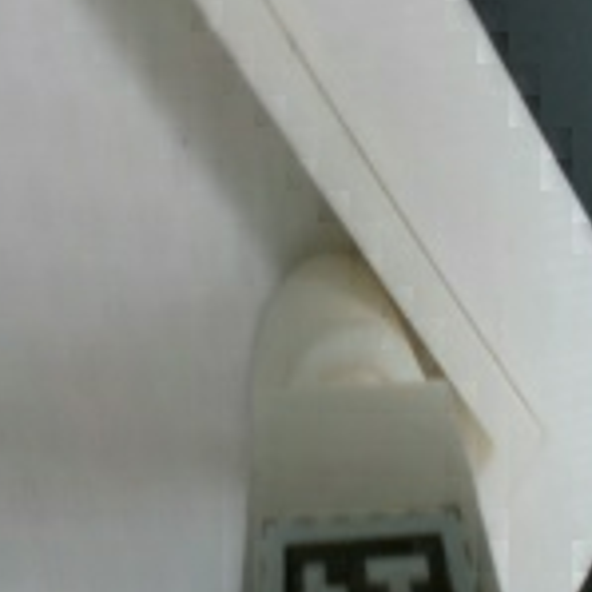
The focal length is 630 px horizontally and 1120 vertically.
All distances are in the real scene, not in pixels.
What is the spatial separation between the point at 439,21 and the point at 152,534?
8.4cm

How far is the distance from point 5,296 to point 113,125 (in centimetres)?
2.8

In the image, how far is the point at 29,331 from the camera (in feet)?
0.413

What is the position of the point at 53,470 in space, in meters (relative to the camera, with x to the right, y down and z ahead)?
(-0.050, 0.020, 0.131)

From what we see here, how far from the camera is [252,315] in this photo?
0.427ft

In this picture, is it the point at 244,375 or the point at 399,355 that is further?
the point at 244,375

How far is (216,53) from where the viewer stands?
0.395ft

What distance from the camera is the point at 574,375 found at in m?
0.110

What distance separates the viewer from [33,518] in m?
0.133

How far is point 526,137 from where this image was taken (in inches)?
3.99

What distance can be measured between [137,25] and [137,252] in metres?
0.024

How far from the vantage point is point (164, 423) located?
13.2 centimetres

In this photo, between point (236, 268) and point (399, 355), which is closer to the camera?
point (399, 355)

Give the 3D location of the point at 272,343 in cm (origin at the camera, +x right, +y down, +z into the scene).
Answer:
(-0.5, 0.5, 12.1)

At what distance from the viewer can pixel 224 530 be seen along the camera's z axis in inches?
5.43

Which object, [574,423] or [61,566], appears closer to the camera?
[574,423]

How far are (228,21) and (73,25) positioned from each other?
3.8 cm

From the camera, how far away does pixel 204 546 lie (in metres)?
0.138

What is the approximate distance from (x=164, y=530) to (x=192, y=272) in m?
0.033

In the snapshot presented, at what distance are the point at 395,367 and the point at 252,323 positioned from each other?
3.5 cm

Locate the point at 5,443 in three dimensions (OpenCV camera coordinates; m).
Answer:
(-0.058, 0.017, 0.129)
